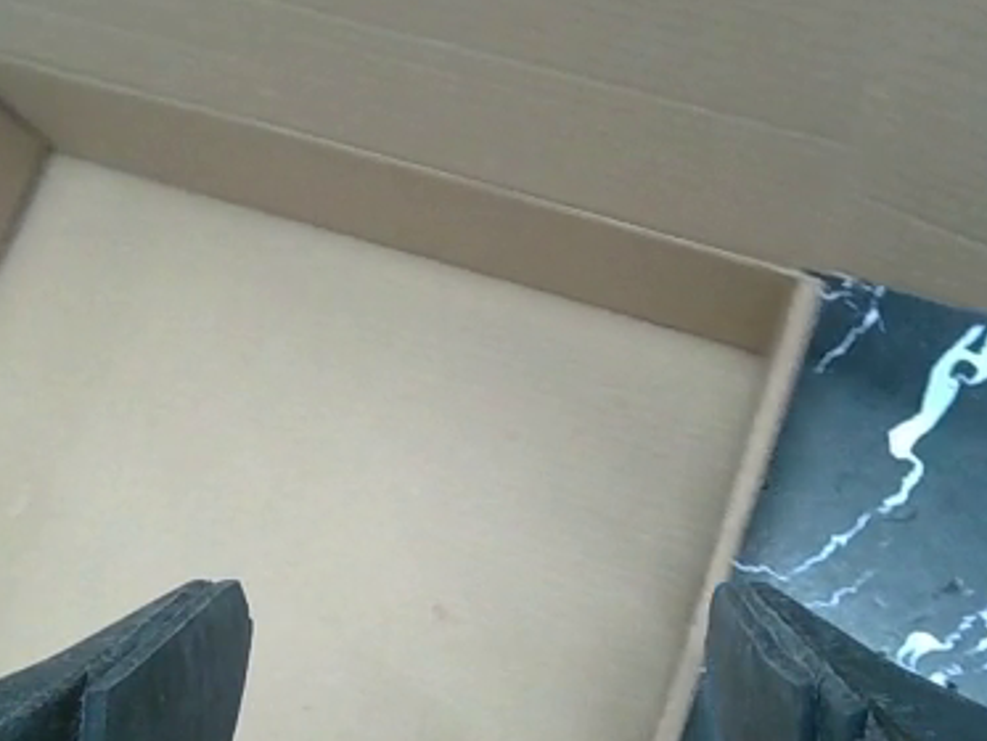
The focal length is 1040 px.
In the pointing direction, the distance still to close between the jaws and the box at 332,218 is 0.20 m.
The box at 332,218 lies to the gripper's left.
